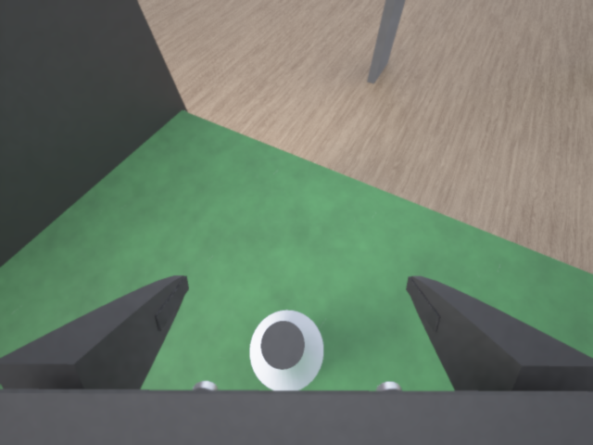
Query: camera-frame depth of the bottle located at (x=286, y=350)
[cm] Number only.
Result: 17.0
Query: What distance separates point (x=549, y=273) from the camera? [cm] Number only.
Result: 36.9
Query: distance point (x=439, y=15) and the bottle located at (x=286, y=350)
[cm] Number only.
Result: 282.0
